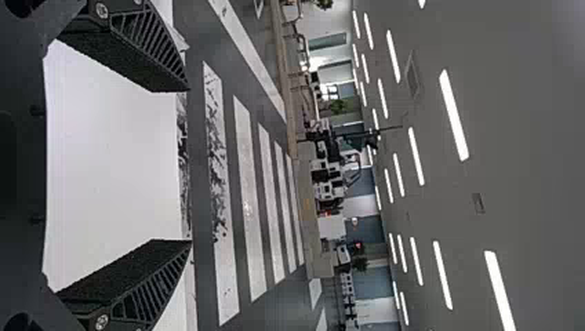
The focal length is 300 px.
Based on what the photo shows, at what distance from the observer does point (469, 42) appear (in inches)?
131.80

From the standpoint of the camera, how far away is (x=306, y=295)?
592.1cm

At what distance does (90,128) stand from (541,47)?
116.01 inches

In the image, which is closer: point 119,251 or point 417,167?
point 119,251

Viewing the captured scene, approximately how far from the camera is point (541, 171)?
2.469m

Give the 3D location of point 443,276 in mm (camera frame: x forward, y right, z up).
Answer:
(5648, 2775, -2134)

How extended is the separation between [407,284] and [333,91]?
805.9 centimetres

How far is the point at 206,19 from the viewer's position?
117.94 inches

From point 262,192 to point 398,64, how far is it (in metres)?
4.607

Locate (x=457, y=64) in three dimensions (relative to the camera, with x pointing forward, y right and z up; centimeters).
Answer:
(374.9, 201.6, 126.3)

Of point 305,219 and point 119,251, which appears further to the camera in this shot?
point 305,219

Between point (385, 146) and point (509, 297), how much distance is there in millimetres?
6974

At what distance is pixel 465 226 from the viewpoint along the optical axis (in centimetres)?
425.8

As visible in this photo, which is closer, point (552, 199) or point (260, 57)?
point (552, 199)

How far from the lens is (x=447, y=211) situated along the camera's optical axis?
4.963 metres

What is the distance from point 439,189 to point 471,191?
4.415 feet

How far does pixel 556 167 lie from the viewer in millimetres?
2292

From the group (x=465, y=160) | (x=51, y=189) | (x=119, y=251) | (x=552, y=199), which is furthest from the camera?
(x=465, y=160)

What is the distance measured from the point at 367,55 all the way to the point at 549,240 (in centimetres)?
898.0

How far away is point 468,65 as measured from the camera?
3476 mm

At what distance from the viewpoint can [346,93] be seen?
12868 millimetres

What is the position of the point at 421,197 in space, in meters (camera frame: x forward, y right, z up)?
(6.537, 2.716, -0.738)

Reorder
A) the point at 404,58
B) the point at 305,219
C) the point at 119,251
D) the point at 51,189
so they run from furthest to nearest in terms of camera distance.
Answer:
the point at 305,219, the point at 404,58, the point at 119,251, the point at 51,189
